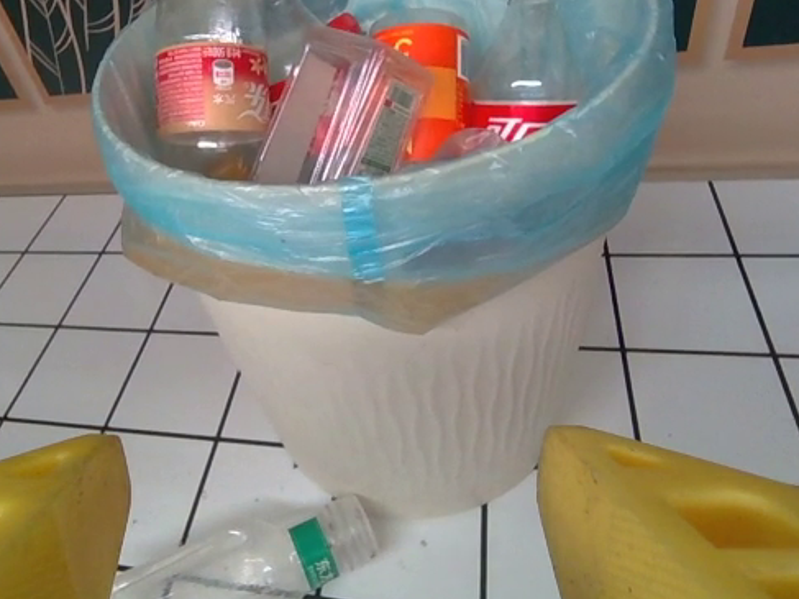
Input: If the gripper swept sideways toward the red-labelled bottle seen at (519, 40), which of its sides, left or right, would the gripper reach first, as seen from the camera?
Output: Left.
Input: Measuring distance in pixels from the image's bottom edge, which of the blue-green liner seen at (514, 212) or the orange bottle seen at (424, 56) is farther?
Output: The orange bottle.
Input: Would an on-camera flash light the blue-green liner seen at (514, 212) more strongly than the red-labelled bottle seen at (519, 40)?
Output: Yes.
